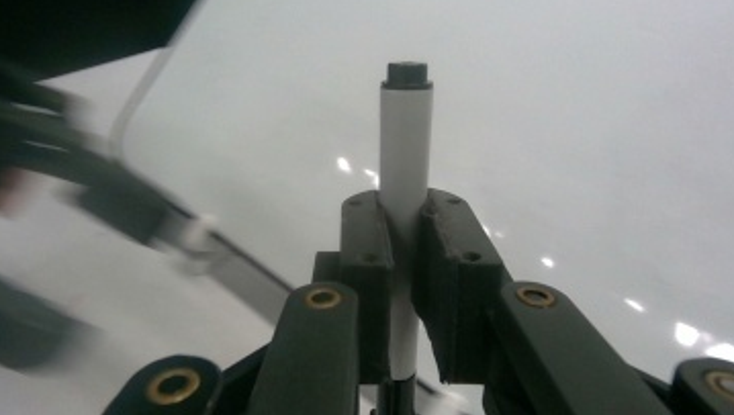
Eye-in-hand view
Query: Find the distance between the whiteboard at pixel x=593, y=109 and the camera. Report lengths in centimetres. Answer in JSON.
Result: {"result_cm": 21.1}
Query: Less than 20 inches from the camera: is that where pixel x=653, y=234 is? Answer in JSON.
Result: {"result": true}
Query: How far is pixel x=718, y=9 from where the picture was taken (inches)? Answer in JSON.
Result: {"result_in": 8.0}
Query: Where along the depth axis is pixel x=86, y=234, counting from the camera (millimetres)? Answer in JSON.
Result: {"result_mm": 293}
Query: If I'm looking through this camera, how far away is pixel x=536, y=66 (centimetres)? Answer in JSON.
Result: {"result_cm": 22.6}
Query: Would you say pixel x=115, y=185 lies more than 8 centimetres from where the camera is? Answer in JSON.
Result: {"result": true}
